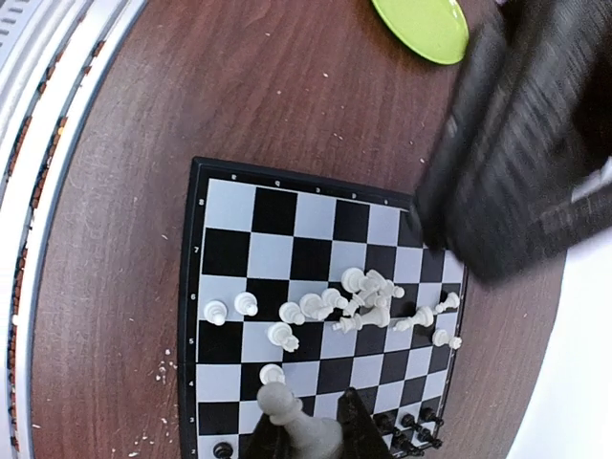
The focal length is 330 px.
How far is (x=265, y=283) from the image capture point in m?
0.225

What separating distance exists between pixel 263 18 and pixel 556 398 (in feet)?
2.328

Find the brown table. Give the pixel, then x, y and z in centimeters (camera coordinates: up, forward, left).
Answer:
(239, 86), at (10.8, 23.1, 5.5)

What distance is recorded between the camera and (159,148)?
20.8 cm

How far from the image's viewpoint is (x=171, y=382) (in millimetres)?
211

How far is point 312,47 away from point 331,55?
1.9 cm

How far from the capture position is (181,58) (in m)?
0.211

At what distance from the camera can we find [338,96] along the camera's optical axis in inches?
10.47

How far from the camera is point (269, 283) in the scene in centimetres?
22.6

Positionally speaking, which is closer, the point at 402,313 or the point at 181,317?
the point at 181,317

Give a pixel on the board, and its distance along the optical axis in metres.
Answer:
[274, 212], 0.227 metres

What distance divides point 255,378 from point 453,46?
15.66 inches

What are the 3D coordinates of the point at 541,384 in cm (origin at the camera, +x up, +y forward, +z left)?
(-29.4, 44.9, -43.0)

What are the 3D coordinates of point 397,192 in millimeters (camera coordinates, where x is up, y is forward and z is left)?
(30, 272, -74)

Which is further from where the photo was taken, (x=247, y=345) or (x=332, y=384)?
(x=332, y=384)

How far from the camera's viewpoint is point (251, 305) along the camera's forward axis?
0.215m

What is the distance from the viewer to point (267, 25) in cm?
23.8

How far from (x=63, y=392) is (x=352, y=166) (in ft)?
0.985

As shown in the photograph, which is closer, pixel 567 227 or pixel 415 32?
pixel 567 227
